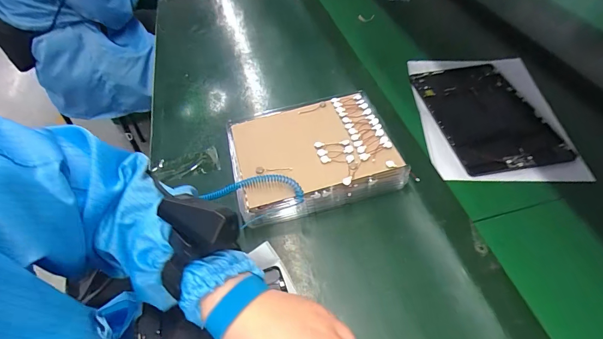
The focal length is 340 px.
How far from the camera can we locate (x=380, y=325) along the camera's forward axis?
1.149 feet

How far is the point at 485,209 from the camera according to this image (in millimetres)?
426

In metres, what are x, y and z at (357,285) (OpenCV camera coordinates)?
(0.063, 0.129, 0.375)

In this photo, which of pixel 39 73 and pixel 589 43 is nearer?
pixel 39 73

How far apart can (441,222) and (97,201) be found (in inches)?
14.34

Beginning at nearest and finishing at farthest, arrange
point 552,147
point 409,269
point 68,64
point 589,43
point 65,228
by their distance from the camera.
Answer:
point 65,228, point 409,269, point 552,147, point 68,64, point 589,43

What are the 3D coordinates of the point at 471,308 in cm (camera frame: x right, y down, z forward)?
(17.4, 14.2, 34.5)

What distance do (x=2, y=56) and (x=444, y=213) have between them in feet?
5.67

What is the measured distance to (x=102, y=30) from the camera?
93.3cm

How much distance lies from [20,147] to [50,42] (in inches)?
33.24

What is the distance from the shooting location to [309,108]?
513 mm

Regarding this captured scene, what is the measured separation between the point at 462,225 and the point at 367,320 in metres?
0.16

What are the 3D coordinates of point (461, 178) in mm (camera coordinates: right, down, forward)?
(218, 12, 460)

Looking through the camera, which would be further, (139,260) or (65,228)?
(139,260)

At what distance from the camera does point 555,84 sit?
1.05 meters

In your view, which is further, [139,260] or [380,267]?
[380,267]

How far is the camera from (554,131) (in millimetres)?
499

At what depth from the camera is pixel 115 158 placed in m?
0.33

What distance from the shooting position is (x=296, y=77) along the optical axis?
27.64 inches

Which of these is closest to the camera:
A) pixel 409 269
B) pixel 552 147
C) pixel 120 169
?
pixel 120 169

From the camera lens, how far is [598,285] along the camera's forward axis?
373 millimetres

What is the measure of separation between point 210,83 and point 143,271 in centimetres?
41.8

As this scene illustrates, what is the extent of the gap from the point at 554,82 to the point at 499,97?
69.7 cm
